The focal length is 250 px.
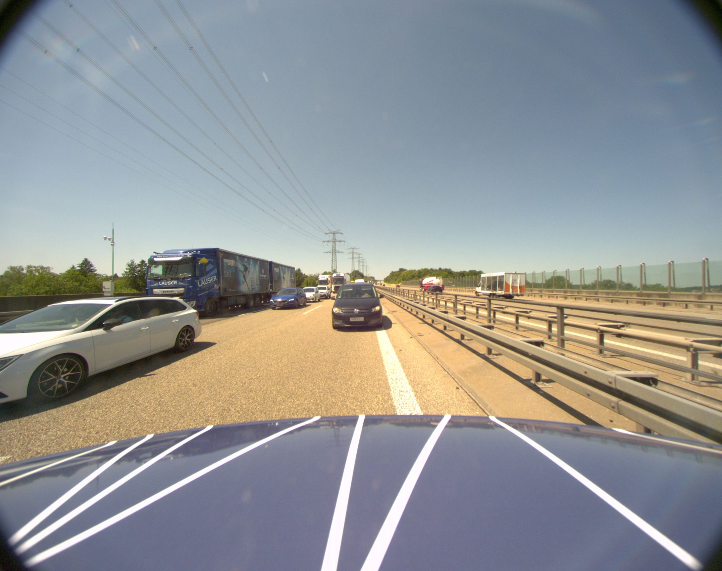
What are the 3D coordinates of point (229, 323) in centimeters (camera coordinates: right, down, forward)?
(-624, 166, 1194)

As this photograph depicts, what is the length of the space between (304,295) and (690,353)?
18.6m

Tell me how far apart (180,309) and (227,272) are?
10.1 meters

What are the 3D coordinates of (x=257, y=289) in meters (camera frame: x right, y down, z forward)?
(-8.25, 0.12, 19.87)

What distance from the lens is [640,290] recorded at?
72.1 feet

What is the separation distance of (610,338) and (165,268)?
58.7 feet

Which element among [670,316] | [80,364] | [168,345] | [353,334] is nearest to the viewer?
[80,364]

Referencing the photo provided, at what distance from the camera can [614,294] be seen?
24.1m

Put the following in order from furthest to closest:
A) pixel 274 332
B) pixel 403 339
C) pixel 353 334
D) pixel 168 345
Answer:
pixel 274 332
pixel 353 334
pixel 403 339
pixel 168 345

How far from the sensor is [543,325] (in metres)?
6.18

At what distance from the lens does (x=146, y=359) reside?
5.14 metres

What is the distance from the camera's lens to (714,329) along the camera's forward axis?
9897mm

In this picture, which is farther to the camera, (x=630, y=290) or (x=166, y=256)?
(x=630, y=290)

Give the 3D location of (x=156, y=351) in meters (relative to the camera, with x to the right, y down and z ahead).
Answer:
(-4.39, 1.34, 5.40)

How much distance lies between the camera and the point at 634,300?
69.6 feet

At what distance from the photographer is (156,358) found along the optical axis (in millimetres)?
5399

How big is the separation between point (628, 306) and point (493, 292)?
437 inches

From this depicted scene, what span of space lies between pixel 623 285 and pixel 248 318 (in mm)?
32143

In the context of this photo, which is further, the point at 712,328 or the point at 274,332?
the point at 712,328

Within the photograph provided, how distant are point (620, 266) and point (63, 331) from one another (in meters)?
35.5

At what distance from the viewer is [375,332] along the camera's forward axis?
8.77 meters

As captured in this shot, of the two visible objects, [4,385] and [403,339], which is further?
[403,339]

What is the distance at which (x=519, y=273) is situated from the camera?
82.0 feet
